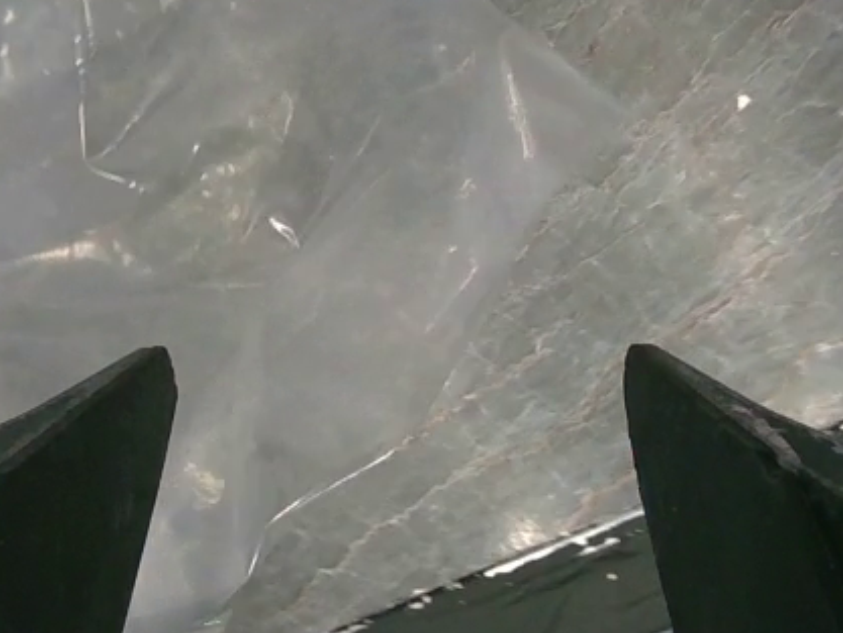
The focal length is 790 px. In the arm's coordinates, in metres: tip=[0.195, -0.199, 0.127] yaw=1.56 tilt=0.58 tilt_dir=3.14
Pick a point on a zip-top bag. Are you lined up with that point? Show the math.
Zip-top bag: at (213, 160)
Where the gripper would land: (399, 217)
Error right in the picture ≈ -0.059 m
Error up in the picture ≈ 0.019 m
Picture right, in the arm's axes = (cos(yaw), sin(yaw)) = (cos(1.56), sin(1.56)) = (0.011, 1.000)
Picture up, in the arm's axes = (-sin(yaw), cos(yaw)) = (-1.000, 0.011)
Move = error right × picture right + error up × picture up = -0.059 × (0.011, 1.000) + 0.019 × (-1.000, 0.011) = (-0.020, -0.059) m
New position = tip + move = (0.195, -0.199) + (-0.020, -0.059) = (0.175, -0.258) m
Distance to move = √((-0.020)² + (-0.059)²) = 0.062 m
Lined up (within 0.02 m)? 0.062 ≥ 0.02, so no
